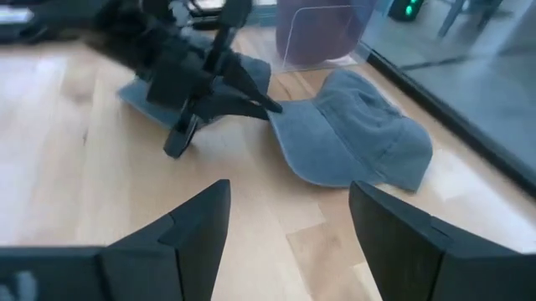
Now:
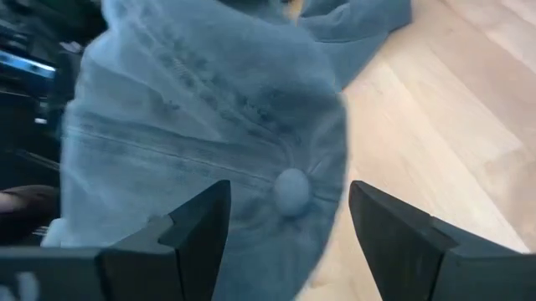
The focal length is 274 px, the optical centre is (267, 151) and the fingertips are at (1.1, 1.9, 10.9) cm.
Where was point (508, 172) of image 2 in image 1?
[313, 243]
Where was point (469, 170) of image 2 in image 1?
[286, 236]
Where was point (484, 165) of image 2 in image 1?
[297, 233]
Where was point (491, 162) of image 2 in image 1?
[302, 231]
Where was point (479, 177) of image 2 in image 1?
[292, 244]
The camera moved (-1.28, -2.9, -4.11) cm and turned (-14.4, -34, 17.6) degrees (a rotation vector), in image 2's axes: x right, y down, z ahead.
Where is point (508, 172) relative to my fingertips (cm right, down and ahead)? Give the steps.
Match in image 1: (313, 243)
Lens distortion: small, but the parallax is too slight for a reliable depth
Depth ≈ 23.5 cm
Right of the camera ≈ 21.0 cm
Down from the camera ≈ 1.8 cm
Offset = (right, down, depth) - fingertips = (21.0, 1.8, 23.5) - (1.1, 1.9, 10.9) = (19.9, -0.1, 12.6) cm
Is that point where the fingertips would close? no
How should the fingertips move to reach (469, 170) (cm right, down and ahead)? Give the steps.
Match in image 1: (286, 236)
Lens distortion: small
Corrected for the turn = (286, 236) rotated by (14.4, 34, -17.6) degrees = (495, 135)
Disparity in y = 135 - 170 = -35 px
Pixels from centre = 135 - 151 = -16 px
Depth = (focal length × move down - pixels from centre × move ahead) / disparity = (274 × (-2.9) - (-16) × (-4.11)) / (-35) = (-794.6 - 65.76) / (-35) = -860.36 / (-35) = 24.6 cm
Right of the camera ≈ 18.4 cm
Down from the camera ≈ 1.7 cm
Offset = (right, down, depth) - fingertips = (18.4, 1.7, 24.6) - (1.1, 1.9, 10.9) = (17.3, -0.2, 13.7) cm
Is that point where the fingertips would close? no
